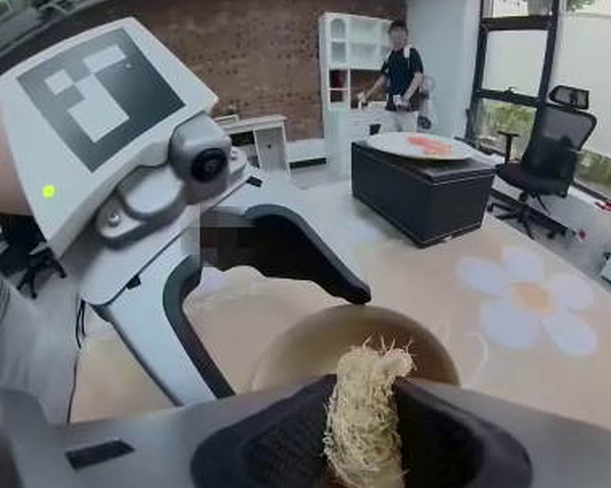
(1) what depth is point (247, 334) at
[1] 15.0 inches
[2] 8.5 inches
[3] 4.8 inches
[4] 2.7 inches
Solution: 2
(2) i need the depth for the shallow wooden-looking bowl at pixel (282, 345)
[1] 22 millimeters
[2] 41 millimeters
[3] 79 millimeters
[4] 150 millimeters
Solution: 4
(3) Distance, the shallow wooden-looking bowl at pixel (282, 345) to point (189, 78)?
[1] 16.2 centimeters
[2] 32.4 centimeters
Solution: 1
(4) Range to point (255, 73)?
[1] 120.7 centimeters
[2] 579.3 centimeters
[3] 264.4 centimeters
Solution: 3
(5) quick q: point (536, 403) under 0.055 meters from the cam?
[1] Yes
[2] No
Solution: 2
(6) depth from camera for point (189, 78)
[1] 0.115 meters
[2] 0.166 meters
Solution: 1
